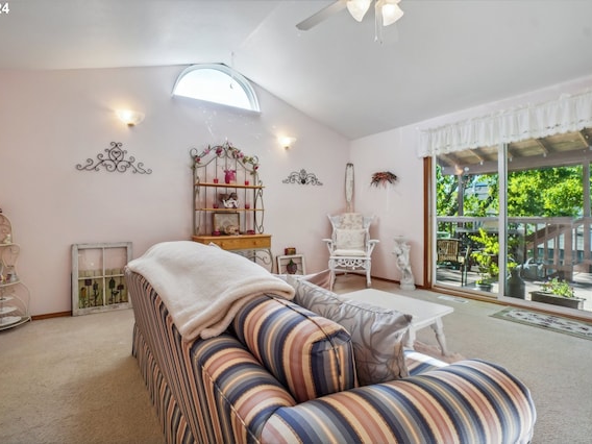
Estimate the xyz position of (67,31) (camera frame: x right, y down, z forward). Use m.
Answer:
(-1.75, -1.46, 2.46)

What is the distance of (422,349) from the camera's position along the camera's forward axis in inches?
93.1

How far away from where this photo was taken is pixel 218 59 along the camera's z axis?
394 centimetres

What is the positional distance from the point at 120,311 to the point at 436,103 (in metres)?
4.25

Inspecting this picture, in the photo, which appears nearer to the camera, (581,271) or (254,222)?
(581,271)

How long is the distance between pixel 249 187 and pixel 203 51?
1594mm

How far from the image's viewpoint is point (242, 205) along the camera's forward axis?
4.29 metres

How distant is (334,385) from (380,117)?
4302 mm

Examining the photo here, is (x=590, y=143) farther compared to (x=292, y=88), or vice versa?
(x=292, y=88)

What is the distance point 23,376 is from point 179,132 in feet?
9.04

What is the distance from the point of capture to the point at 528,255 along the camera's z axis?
3.49 metres

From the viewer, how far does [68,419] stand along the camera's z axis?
1.59 m

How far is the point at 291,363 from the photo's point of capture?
0.68 meters

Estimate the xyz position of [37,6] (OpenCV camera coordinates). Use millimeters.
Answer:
(-1669, -1388, 2072)

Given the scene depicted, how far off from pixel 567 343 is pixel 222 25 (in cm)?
395

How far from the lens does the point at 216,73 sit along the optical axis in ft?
13.8

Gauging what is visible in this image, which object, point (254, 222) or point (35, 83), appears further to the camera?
point (254, 222)

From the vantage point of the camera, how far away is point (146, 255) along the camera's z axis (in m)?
1.86

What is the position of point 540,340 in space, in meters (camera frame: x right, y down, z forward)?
(1.92, 0.93, 2.54)

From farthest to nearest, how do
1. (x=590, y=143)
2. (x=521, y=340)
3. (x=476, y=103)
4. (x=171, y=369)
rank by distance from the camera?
(x=476, y=103), (x=590, y=143), (x=521, y=340), (x=171, y=369)

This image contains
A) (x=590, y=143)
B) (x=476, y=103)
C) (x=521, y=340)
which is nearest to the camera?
(x=521, y=340)

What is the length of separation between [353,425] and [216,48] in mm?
3860

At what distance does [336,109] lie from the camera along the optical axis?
452 centimetres
